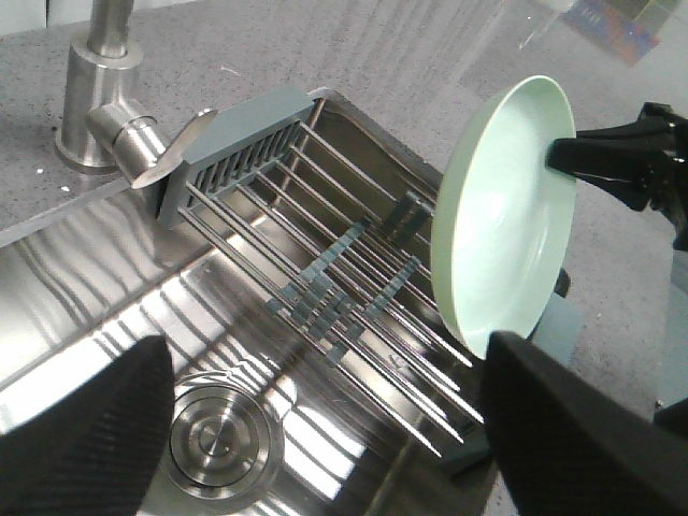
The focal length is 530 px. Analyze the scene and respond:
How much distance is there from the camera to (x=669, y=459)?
7.0 centimetres

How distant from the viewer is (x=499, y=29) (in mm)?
1004

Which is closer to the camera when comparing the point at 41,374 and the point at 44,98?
the point at 44,98

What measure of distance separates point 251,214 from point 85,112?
209mm

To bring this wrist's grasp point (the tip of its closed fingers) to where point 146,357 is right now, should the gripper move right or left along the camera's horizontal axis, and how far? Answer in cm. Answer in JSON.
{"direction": "left", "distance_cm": 3.5}

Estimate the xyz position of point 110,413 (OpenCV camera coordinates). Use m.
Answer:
(-0.034, 0.028, 0.084)

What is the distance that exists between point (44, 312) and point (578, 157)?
0.430 meters

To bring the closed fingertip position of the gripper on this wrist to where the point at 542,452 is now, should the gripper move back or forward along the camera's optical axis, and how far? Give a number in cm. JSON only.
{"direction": "back", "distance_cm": 2.9}

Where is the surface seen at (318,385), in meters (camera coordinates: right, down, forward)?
(-0.011, 0.168, 0.590)

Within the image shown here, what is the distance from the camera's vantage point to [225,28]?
61.4cm

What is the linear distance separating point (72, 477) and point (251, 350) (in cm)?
52.3

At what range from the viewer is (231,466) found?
511 mm

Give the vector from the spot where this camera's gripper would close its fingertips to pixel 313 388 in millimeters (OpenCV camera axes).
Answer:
(-17, 140, 465)

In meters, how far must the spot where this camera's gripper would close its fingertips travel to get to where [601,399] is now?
0.055

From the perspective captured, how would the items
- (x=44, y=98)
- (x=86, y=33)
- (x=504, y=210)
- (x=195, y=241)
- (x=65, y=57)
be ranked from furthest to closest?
(x=195, y=241)
(x=65, y=57)
(x=44, y=98)
(x=504, y=210)
(x=86, y=33)

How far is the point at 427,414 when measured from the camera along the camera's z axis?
430 millimetres

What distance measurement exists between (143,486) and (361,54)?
687 millimetres

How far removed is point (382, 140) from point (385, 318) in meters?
0.205

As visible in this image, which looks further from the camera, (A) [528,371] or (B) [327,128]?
(B) [327,128]

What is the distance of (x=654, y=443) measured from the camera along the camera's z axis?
74 millimetres

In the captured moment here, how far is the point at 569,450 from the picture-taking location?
0.082 metres

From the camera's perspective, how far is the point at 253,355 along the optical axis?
582 mm

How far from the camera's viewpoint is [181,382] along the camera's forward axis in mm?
537

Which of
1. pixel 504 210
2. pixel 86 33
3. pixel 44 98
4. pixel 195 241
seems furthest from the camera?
pixel 195 241

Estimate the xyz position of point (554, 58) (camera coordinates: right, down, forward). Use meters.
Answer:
(0.431, -0.336, 1.018)

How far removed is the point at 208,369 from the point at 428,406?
0.778ft
